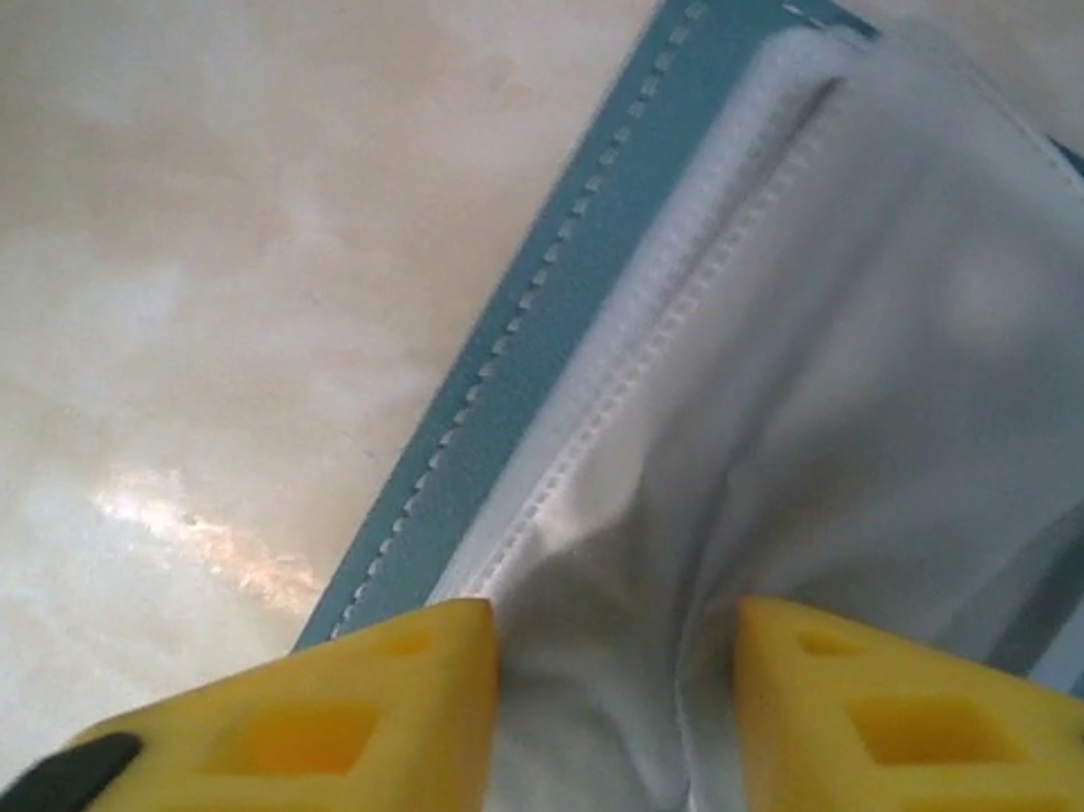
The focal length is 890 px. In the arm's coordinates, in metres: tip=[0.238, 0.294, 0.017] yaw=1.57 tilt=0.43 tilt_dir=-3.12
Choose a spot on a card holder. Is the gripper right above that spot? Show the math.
Card holder: pixel (567, 277)
Going straight down, the gripper lands at: (615, 643)
Offset right in the image ≈ -0.006 m
Offset up in the image ≈ 0.039 m
Image right, in the arm's axes = (cos(yaw), sin(yaw)) = (cos(1.57), sin(1.57)) = (0.001, 1.000)
Image up, in the arm's axes = (-sin(yaw), cos(yaw)) = (-1.000, 0.001)
Move = offset right × image right + offset up × image up = -0.006 × (0.001, 1.000) + 0.039 × (-1.000, 0.001) = (-0.039, -0.006) m
Target = tip + move = (0.238, 0.294) + (-0.039, -0.006) = (0.199, 0.288) m
Distance to move = √((-0.039)² + (-0.006)²) = 0.039 m
Lined up (within 0.02 m)? 0.039 ≥ 0.02, so no
